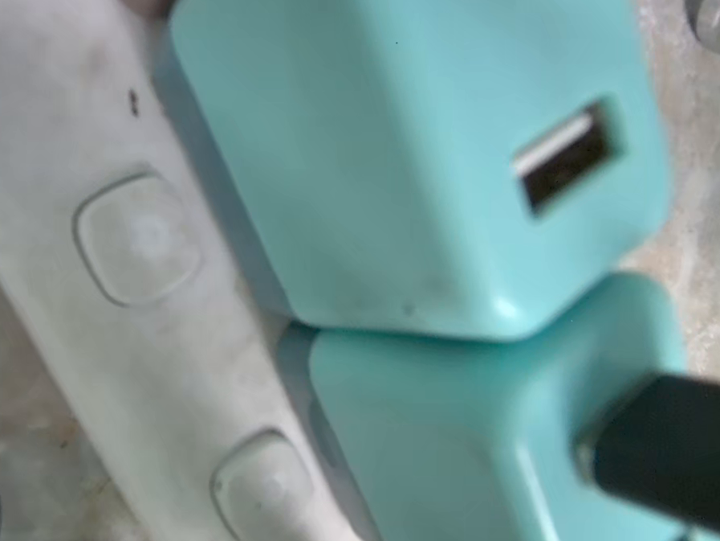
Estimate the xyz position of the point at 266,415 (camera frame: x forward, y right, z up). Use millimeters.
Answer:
(84, -15, -22)

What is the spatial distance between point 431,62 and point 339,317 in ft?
0.10

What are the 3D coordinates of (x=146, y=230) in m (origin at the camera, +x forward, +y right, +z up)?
(0.072, -0.030, 0.005)

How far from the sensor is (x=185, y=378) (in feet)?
0.25

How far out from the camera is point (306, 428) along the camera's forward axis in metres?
0.09

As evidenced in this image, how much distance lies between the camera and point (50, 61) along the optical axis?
6.5 cm

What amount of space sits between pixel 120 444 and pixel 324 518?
0.04 metres

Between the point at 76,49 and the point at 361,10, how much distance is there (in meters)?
0.05

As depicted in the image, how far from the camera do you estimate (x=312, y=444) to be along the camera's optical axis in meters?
0.09

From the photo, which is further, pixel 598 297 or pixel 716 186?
pixel 716 186

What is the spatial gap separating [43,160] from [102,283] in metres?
0.02

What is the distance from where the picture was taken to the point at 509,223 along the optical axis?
0.05 meters

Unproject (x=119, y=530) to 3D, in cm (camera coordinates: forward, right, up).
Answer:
(9.8, -4.8, -4.9)

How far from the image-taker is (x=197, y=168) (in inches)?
2.98

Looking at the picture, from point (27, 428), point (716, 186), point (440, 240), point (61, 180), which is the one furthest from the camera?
point (716, 186)

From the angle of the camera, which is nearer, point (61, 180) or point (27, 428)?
point (61, 180)

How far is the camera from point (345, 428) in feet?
0.23

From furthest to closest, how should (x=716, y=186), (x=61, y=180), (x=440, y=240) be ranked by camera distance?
(x=716, y=186), (x=61, y=180), (x=440, y=240)

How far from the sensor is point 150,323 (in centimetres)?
7.3

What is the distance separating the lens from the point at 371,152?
0.151 ft

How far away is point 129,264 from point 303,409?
35 mm

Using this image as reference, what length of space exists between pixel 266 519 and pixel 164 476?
1.9 cm
